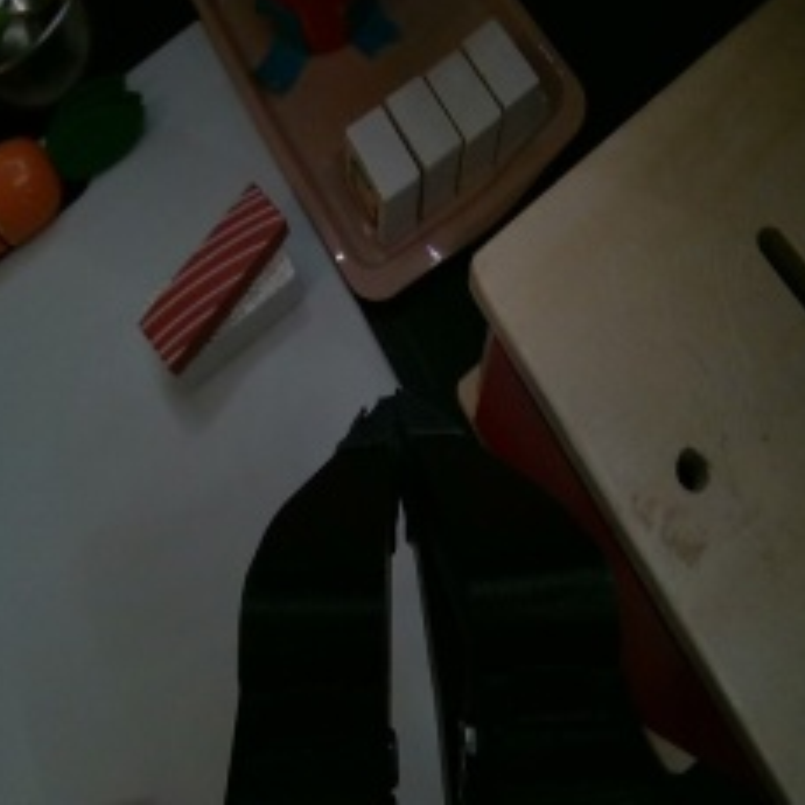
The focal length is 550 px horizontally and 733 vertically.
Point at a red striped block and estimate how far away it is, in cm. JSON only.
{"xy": [208, 288], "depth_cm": 26.5}
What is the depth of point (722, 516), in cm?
14.7
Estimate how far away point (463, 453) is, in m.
0.107
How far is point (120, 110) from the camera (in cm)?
33.2
